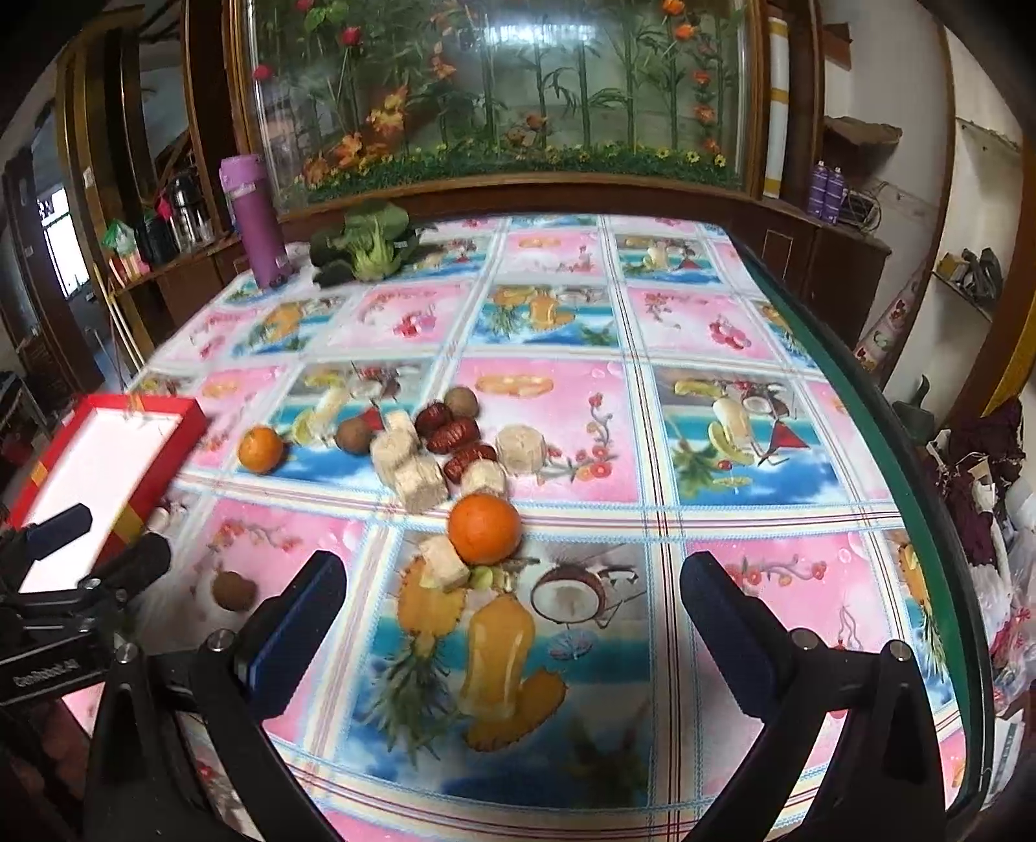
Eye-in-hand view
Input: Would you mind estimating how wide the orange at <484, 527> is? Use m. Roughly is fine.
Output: Around 0.03m across.
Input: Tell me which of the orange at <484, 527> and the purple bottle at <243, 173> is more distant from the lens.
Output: Looks like the purple bottle.
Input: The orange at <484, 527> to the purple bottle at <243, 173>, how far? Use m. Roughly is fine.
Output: Best guess: 0.56m.
